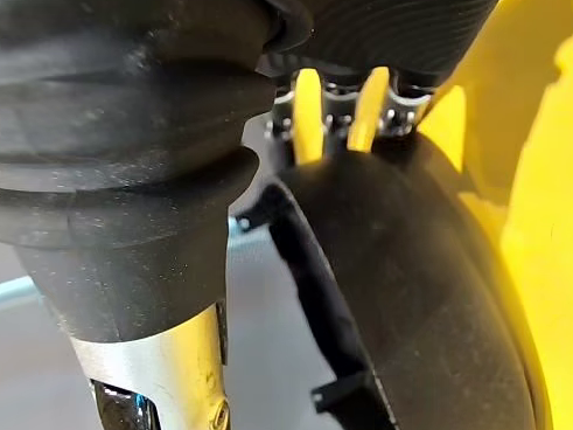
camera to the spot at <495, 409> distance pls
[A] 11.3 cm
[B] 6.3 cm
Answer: A
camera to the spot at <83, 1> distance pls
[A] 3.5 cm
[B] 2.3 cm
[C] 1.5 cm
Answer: A
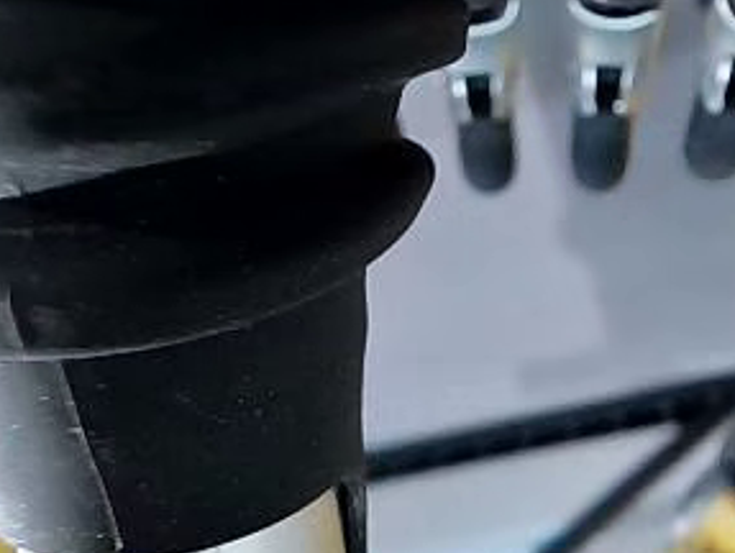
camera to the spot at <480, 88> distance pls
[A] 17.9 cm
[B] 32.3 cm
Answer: A
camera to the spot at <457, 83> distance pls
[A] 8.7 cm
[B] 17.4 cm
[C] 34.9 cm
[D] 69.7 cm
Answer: B
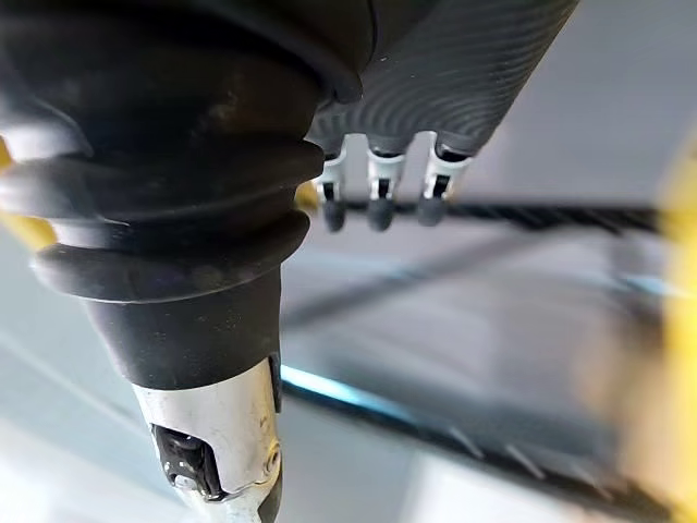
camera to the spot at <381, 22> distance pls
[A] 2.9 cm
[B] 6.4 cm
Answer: B
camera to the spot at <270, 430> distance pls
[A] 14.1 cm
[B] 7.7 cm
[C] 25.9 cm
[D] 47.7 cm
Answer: B
